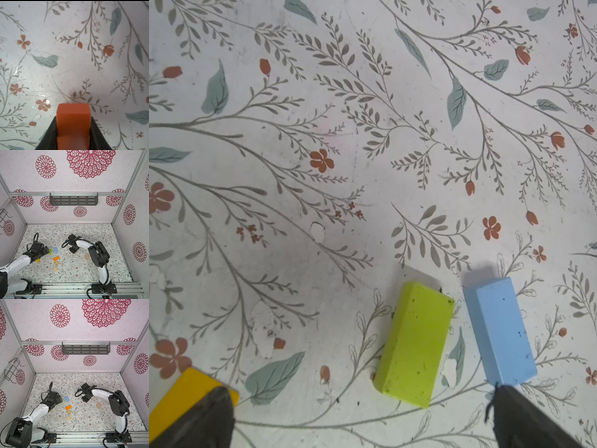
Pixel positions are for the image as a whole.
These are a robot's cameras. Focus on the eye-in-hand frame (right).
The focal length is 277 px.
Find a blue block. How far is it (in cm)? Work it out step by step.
Position in the image: (501, 331)
Edges: (476, 340), (524, 327)
Size in the image = √((524 - 476)² + (340 - 327)²) = 50 px
Real size ≈ 3.2 cm
Distance from the camera = focal length × real size / size in the image = 277 × 3.2 / 50 = 17.7 cm
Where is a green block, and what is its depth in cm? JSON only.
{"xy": [415, 341], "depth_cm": 15.8}
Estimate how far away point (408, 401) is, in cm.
15.2
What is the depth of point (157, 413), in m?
0.119
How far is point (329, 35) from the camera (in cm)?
18.8
